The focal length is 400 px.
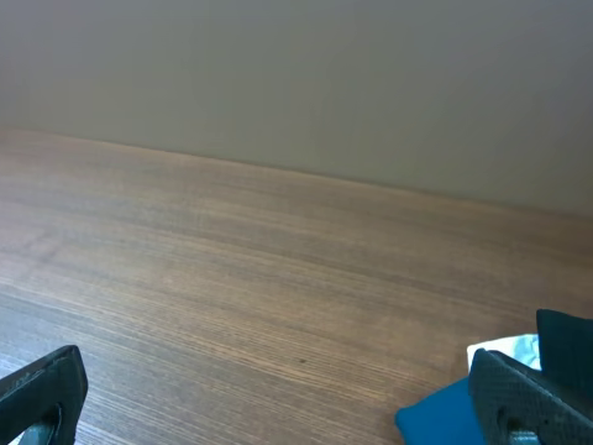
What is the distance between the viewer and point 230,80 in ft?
1.958

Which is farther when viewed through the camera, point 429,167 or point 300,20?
point 429,167

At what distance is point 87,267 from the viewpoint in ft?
1.333

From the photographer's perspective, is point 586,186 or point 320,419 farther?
point 586,186

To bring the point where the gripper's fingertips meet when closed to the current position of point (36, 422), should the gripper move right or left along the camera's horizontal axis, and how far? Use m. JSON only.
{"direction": "left", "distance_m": 0.047}

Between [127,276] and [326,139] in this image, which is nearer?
[127,276]

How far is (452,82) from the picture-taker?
1.687 ft

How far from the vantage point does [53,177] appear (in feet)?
1.920

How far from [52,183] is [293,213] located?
0.355 meters

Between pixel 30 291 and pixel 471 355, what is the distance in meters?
0.397

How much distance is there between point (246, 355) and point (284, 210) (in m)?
0.245

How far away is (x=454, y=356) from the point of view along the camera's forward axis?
1.089 feet

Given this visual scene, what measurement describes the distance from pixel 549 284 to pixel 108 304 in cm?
44.1

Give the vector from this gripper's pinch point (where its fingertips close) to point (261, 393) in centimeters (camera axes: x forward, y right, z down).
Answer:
(19.7, -2.3, 9.0)

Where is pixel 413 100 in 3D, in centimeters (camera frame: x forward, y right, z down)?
(53.9, 15.6, -16.3)

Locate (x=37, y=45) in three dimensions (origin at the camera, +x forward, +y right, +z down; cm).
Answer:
(65.7, -43.6, -29.9)

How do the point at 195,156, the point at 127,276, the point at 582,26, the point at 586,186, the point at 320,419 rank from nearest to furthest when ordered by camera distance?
the point at 320,419, the point at 127,276, the point at 582,26, the point at 586,186, the point at 195,156

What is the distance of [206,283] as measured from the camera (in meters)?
0.395

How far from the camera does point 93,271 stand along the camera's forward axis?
401 millimetres

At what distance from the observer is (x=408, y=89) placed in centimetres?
53.4

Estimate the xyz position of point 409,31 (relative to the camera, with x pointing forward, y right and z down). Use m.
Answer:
(0.498, 0.140, -0.237)

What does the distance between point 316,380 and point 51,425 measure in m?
0.246

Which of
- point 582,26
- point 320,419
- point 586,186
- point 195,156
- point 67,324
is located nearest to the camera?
point 320,419

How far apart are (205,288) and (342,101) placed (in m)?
0.331

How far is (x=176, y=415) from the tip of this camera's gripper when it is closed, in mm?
218

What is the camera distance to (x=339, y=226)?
1.644 ft

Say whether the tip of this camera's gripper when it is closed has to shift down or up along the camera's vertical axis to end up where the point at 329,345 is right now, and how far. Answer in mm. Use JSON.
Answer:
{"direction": "down", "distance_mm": 68}
